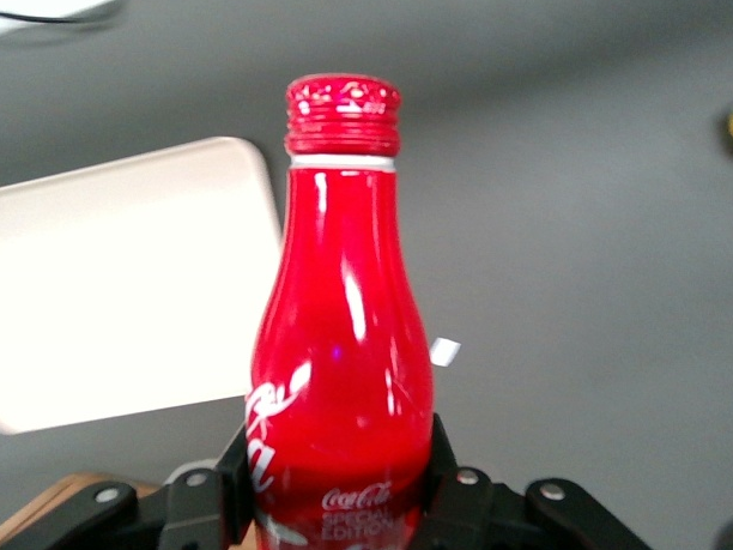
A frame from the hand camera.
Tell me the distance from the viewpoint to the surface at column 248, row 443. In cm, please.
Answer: 11.7 cm.
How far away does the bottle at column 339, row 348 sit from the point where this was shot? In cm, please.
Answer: 10.6 cm.
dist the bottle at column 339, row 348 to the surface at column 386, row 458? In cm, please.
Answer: 2.9 cm.
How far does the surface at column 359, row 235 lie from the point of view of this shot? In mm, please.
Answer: 108 mm.
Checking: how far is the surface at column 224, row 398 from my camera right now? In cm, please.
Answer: 50.6 cm.
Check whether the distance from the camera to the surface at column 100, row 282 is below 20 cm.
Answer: No.
